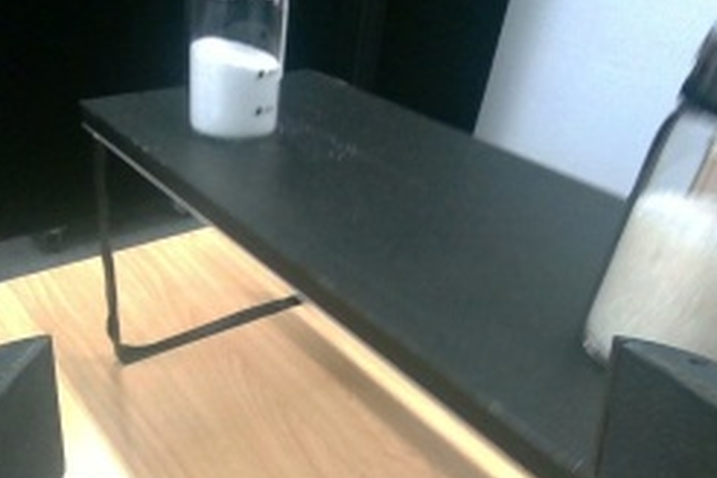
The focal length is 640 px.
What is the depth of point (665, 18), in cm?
141.3
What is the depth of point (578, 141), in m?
1.670
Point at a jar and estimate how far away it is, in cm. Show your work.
Pixel: (255, 33)
Edges: (190, 56), (284, 56)
Size in pixels = 284 - 190 = 94 px
True size ≈ 6.0 cm
Distance = focal length × true size / size in pixels = 640 × 6.0 / 94 = 40.9 cm
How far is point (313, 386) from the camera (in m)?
0.540
